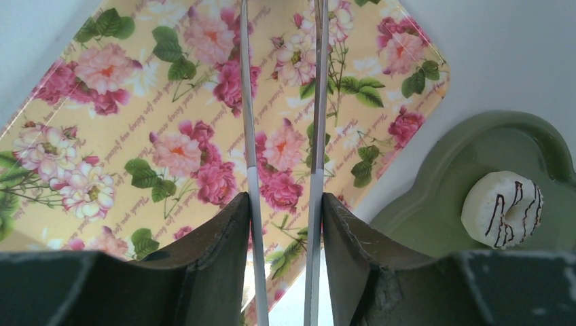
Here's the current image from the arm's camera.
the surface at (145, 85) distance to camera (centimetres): 19
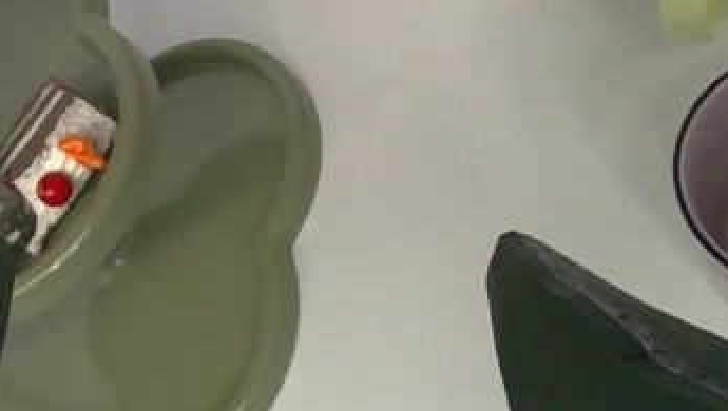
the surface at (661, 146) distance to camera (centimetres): 41
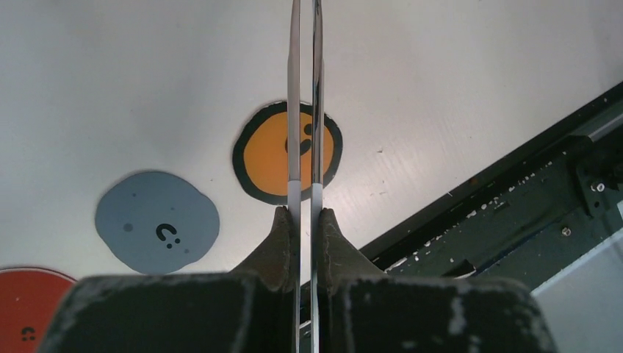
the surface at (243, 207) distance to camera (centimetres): 26
